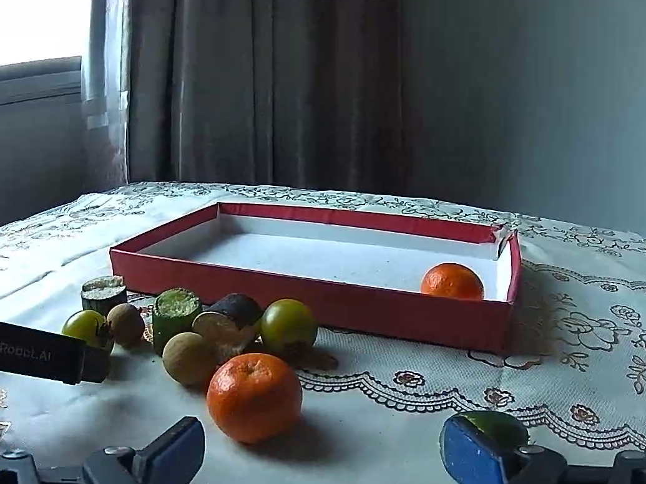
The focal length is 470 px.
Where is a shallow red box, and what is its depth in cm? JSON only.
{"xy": [392, 313], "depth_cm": 29.1}
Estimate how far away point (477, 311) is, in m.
0.27
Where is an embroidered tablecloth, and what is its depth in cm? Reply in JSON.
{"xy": [641, 384], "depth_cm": 24.8}
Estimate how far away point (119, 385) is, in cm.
24.6
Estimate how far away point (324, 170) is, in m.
1.27
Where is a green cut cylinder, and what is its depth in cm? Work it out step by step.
Location: (173, 315)
Edges: (151, 330), (196, 296)
Span in pixels = sqrt((196 - 151)^2 + (330 - 296)^2) = 56 px
Actual span ≈ 3.5 cm
Distance from the camera = focal length * actual span / span in pixels = 470 * 3.5 / 56 = 29.4 cm
